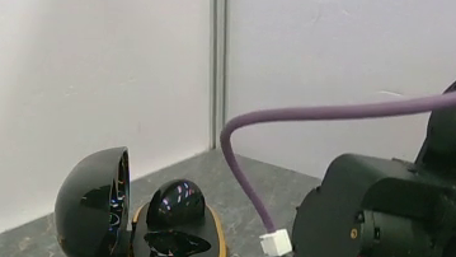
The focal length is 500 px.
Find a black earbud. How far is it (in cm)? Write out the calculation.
Pixel: (177, 204)
Edge pixels: (149, 208), (204, 197)
Size in pixels = √((204 - 149)² + (208 - 197)²) = 56 px
Real size ≈ 1.5 cm
Distance from the camera = focal length × real size / size in pixels = 500 × 1.5 / 56 = 13.4 cm
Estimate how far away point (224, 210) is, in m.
0.809
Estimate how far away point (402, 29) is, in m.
0.780
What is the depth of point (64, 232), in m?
0.106
